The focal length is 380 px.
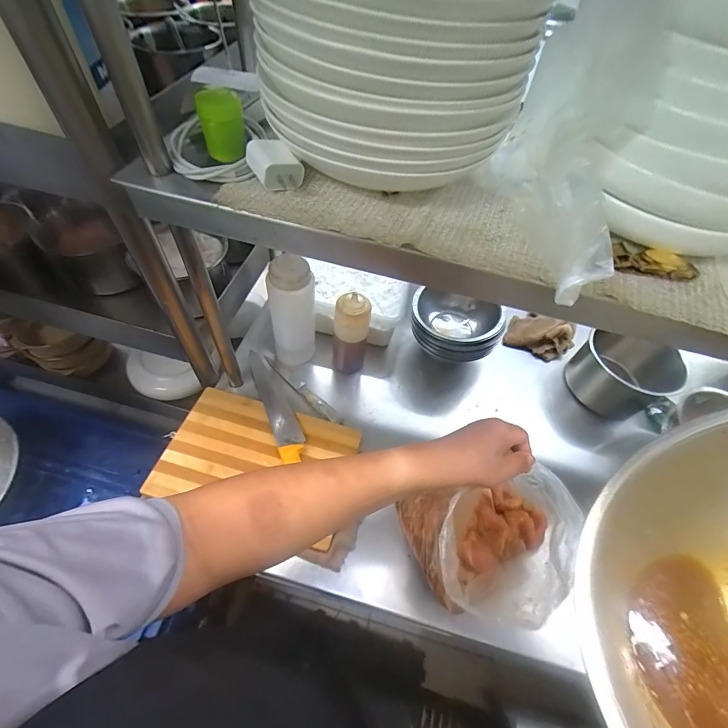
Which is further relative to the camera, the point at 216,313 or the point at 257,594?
the point at 257,594

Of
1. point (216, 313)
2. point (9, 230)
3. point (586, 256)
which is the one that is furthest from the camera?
point (9, 230)

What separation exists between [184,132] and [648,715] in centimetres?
66.7

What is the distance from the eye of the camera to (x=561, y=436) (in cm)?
76.0

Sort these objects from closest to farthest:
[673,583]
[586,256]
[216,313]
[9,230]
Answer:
[586,256]
[673,583]
[216,313]
[9,230]

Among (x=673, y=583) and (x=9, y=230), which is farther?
(x=9, y=230)

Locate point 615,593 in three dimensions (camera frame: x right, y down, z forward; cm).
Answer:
(22.2, 20.2, 33.0)

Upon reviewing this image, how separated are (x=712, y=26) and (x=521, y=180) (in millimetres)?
159

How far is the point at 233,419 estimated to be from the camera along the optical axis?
2.143 feet

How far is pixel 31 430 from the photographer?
913 mm

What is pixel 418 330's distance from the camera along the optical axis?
2.317 feet

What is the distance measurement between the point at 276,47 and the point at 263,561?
42.9cm

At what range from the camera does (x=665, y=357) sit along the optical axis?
69.3 centimetres

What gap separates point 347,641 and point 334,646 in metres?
0.043

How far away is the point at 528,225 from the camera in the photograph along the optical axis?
0.375m

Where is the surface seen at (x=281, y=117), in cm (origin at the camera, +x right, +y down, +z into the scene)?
(-7.4, -22.2, 33.9)

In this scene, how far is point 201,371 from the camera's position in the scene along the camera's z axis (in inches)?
26.86

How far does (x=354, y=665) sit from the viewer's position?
3.790 ft

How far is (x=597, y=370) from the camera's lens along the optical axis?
28.30 inches

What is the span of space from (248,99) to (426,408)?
23.61 inches

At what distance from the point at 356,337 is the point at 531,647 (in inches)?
20.28

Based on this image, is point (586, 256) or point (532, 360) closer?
point (586, 256)

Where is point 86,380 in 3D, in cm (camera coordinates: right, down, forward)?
(-69.9, 4.1, 94.7)
